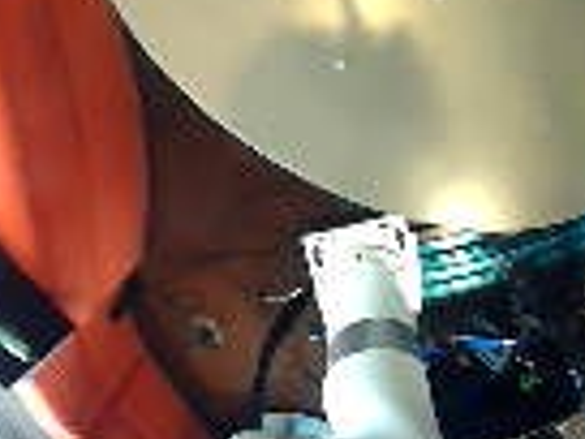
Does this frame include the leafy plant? No.
Find a round table and give the pixel. If something is missing from the image, reply "none". [397, 23]
Hey, which is nearer the camera, the point at [165, 238] or the point at [359, 423]? Answer in a sentence. It's the point at [359, 423].
distance from camera to the point at [40, 372]? A rough figure will do. Tell me briefly. Roughly 82 cm.
